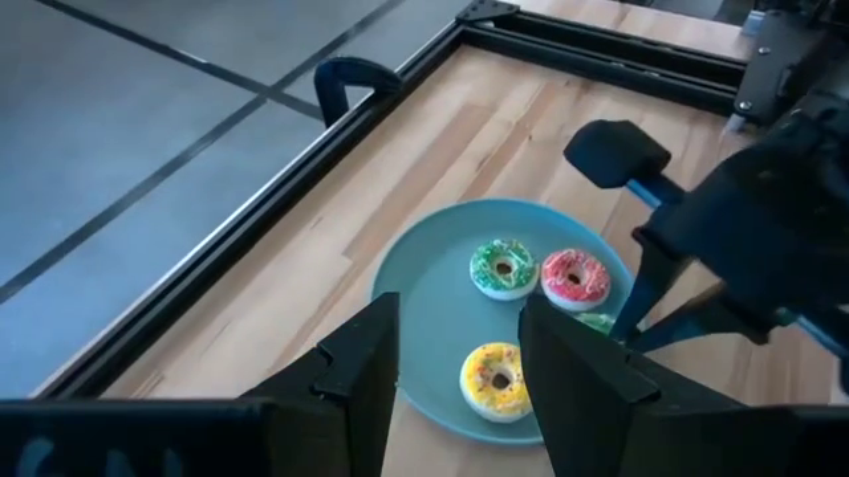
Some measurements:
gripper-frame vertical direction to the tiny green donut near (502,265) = down
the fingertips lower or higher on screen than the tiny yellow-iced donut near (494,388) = higher
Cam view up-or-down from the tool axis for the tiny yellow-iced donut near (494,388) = down
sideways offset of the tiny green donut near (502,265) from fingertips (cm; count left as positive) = -4.6
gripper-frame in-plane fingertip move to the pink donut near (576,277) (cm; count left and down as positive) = (-10.0, 7.8)
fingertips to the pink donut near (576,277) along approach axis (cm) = 19.5
